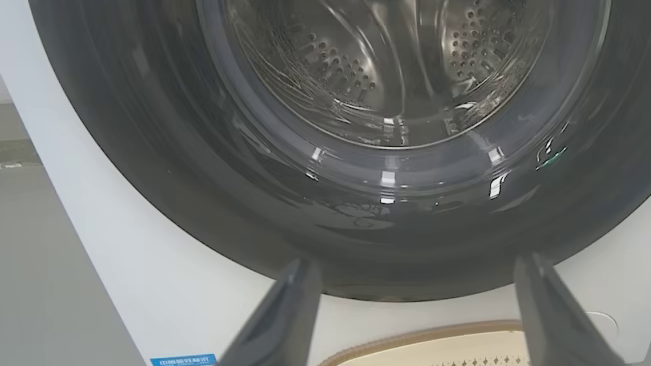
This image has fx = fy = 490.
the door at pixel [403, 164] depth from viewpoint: 17.4 inches.
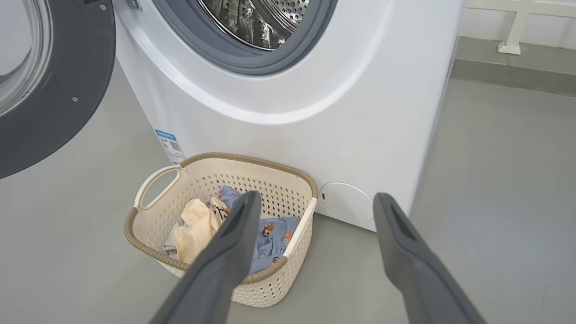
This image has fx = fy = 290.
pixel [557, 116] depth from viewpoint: 29.0 inches.
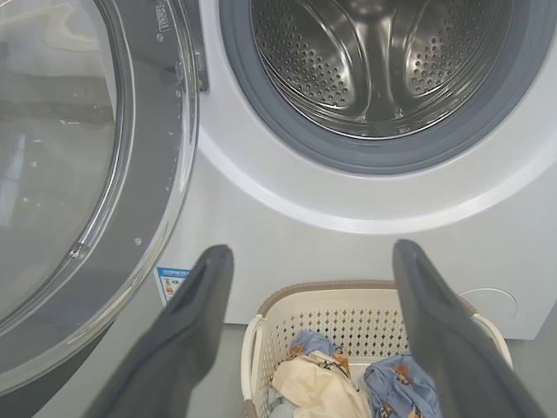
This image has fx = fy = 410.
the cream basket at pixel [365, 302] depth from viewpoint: 21.6 inches.
